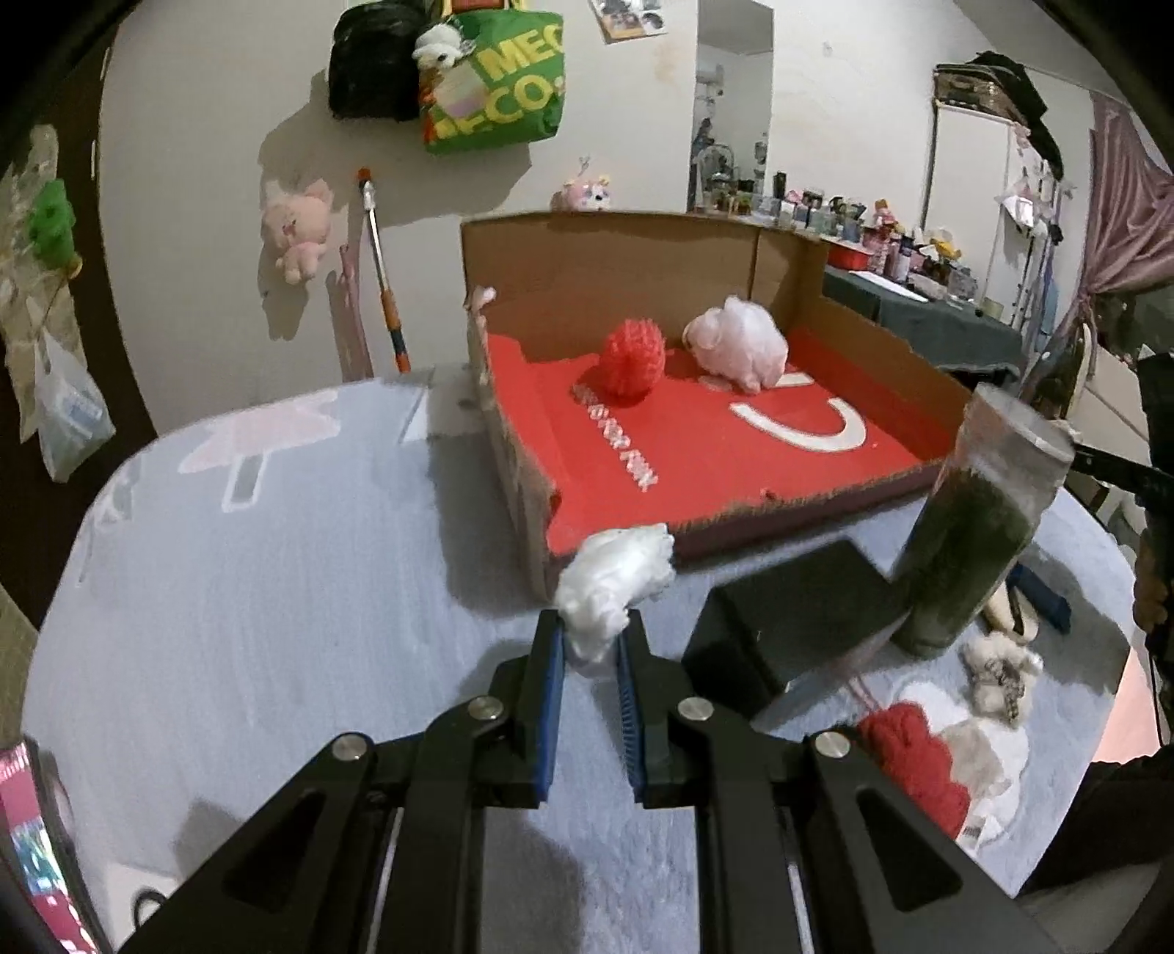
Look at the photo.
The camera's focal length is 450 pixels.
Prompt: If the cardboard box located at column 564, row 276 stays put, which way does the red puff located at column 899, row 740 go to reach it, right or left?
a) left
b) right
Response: a)

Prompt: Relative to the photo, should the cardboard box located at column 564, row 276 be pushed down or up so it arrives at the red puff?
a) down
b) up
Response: a)

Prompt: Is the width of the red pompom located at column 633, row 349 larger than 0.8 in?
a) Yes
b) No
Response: a)

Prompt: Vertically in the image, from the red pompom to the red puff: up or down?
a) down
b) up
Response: a)

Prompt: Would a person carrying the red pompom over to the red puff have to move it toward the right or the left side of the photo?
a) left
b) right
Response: b)

